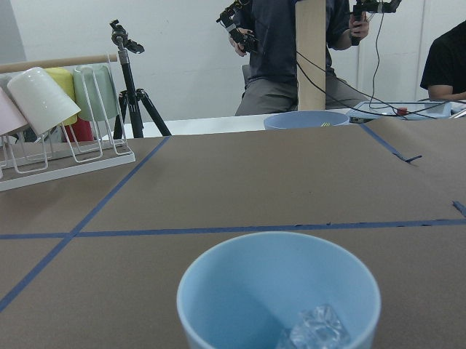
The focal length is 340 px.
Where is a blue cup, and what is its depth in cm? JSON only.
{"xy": [245, 291], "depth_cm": 15.7}
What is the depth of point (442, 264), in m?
0.27
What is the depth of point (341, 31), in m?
1.49
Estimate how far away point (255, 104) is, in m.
1.49
